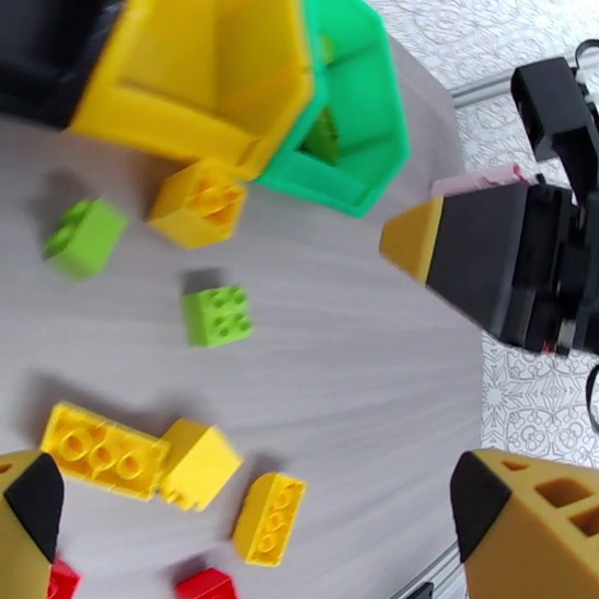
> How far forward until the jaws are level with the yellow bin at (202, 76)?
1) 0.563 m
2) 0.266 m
2
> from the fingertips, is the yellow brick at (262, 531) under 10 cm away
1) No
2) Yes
1
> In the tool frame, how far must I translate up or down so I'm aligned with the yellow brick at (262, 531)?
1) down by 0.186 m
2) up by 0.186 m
1
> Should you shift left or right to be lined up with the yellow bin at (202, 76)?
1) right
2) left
2
